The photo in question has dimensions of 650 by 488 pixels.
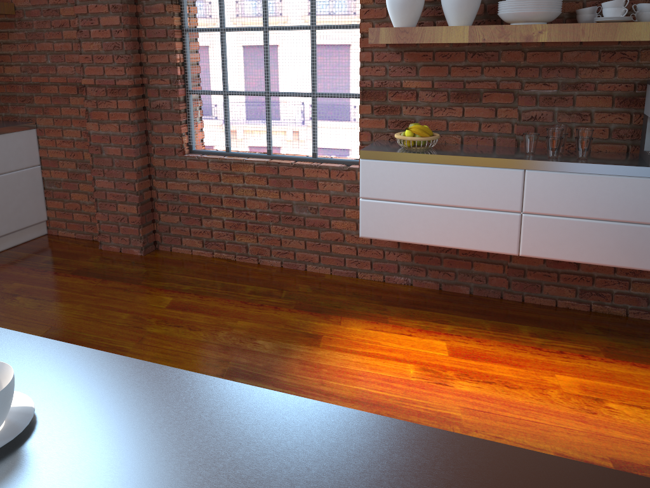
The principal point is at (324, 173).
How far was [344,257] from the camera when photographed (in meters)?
3.45

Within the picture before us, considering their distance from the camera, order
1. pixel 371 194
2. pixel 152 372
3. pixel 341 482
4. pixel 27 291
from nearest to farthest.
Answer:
pixel 341 482, pixel 152 372, pixel 371 194, pixel 27 291

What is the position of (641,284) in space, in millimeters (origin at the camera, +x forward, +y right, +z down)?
(2867, 1624, 571)

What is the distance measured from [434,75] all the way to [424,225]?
812 mm

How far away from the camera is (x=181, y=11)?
3.57 metres

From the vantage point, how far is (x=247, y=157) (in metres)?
3.63

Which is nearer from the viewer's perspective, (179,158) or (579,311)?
(579,311)

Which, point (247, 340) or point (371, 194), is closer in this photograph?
point (247, 340)

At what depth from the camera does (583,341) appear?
2681 millimetres

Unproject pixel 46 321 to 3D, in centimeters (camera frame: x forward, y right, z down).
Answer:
(293, -146, 78)

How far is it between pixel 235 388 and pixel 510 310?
2.49 metres

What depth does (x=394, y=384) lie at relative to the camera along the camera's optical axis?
235 cm

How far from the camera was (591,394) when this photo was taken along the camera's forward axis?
2273mm

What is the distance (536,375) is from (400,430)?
6.38 feet

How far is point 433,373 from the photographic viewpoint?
243 centimetres

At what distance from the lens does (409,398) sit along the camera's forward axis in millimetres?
2265

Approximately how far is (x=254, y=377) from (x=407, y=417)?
68cm

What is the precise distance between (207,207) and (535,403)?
7.63 feet

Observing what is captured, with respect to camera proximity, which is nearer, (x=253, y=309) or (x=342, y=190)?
(x=253, y=309)

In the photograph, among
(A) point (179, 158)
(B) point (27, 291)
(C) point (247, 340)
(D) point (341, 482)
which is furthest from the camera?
(A) point (179, 158)

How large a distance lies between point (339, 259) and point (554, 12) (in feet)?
6.01

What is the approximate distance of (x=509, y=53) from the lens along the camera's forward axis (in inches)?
112

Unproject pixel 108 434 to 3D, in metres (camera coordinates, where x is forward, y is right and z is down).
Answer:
(0.73, -0.28, 0.34)
